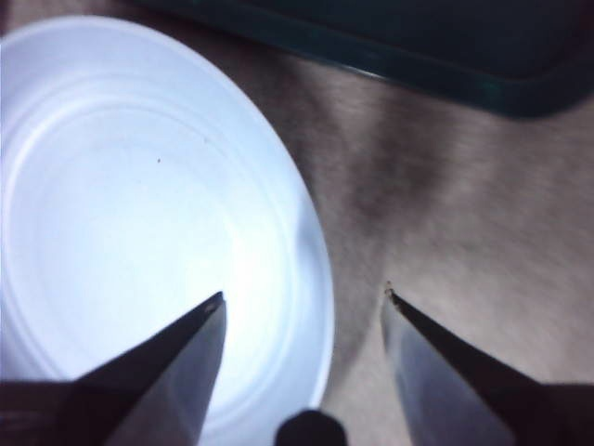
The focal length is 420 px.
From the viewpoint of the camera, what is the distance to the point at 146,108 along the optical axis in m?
0.168

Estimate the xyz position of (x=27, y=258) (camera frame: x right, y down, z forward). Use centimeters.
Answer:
(-13.6, 1.8, 20.6)

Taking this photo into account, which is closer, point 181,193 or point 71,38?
point 71,38

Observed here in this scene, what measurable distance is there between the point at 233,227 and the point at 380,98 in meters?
0.075

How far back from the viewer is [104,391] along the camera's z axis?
0.064m

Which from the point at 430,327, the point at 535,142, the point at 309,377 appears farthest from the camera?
the point at 309,377

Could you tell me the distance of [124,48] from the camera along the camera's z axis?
0.486 feet

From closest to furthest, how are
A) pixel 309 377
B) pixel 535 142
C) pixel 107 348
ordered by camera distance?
pixel 535 142, pixel 309 377, pixel 107 348

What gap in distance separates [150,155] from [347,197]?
0.084m

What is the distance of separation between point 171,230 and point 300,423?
131 mm

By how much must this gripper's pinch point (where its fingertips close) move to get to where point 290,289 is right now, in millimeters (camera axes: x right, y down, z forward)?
(-6, -3, 42)

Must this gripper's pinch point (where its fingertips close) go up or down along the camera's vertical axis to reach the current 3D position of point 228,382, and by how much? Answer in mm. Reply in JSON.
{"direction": "down", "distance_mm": 41}

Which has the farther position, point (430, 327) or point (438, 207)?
point (438, 207)

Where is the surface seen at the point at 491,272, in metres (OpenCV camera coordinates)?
(0.064, 0.018, 0.145)

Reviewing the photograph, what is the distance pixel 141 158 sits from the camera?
0.176m

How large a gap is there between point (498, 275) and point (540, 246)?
0.63 inches

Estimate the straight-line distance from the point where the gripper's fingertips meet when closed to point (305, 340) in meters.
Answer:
0.044

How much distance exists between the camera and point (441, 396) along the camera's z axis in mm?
91

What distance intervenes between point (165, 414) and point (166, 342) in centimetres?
1.5

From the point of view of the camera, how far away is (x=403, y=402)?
114 millimetres

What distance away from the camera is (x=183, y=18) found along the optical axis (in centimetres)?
16.0

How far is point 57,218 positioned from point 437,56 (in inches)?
6.99

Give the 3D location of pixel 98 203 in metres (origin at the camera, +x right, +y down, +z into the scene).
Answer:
(-0.092, -0.008, 0.189)

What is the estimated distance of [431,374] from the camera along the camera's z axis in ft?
0.312

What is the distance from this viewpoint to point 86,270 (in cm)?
19.8

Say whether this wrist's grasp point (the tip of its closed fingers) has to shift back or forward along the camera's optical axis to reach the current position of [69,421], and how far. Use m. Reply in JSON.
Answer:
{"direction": "back", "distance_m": 0.068}

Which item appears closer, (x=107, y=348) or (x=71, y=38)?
(x=71, y=38)
